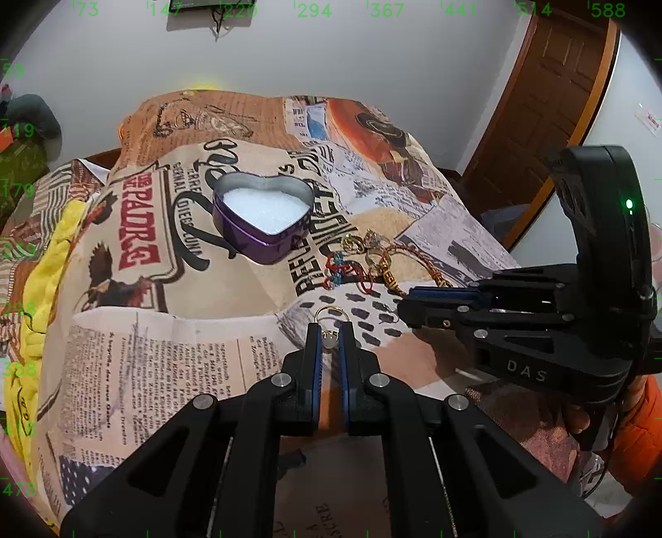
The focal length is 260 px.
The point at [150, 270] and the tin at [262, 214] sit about one hundred thirteen millimetres from each other.
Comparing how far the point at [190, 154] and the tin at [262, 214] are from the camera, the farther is the point at [190, 154].
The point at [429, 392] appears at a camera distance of one hundred twenty-three millimetres.
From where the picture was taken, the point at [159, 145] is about three hundred forty-one millimetres away.
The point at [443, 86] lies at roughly one thousand three hundred forty-one millimetres from the camera.
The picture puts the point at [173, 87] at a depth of eight hundred forty millimetres.
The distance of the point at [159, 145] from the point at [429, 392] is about five hundred twelve millimetres.
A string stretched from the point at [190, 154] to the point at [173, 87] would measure one thousand forty-four millimetres.
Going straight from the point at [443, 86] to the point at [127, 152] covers one thousand eight hundred eighty-four millimetres.
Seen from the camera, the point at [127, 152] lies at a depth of three hundred twenty millimetres.
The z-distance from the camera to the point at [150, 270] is one hundred sixty millimetres.
